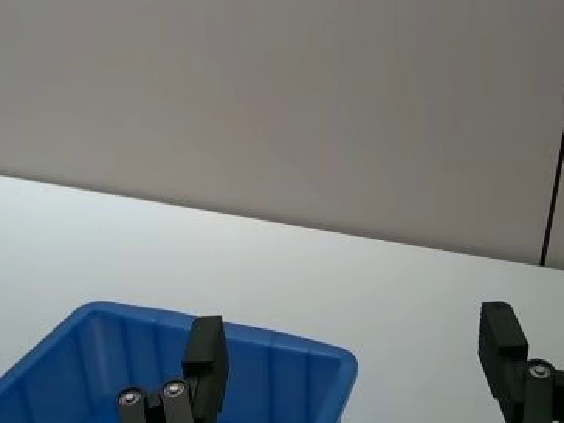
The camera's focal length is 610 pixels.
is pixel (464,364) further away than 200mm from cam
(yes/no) yes
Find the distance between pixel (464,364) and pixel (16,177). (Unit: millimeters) 571
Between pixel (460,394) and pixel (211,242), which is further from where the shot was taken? pixel (211,242)
